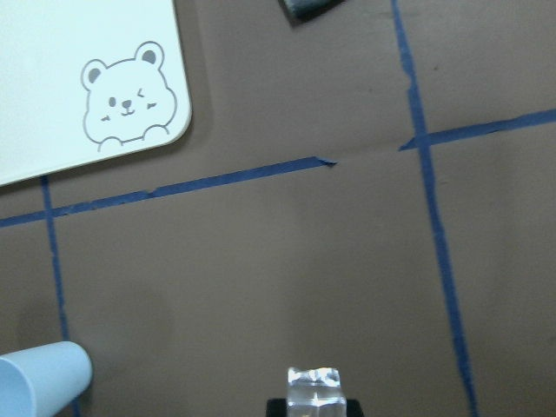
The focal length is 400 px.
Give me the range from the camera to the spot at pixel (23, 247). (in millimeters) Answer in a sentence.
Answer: From where the picture was taken, the spot at pixel (23, 247) is about 450 mm away.
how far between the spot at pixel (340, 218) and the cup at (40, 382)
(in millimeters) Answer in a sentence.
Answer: The cup at (40, 382) lies at a distance from the spot at pixel (340, 218) of about 303 mm.
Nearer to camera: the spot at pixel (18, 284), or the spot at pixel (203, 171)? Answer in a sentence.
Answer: Weighing the spot at pixel (18, 284) against the spot at pixel (203, 171) for camera distance, the nearer is the spot at pixel (203, 171).
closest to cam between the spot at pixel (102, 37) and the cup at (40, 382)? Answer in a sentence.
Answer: Between the spot at pixel (102, 37) and the cup at (40, 382), the one more in the foreground is the cup at (40, 382).
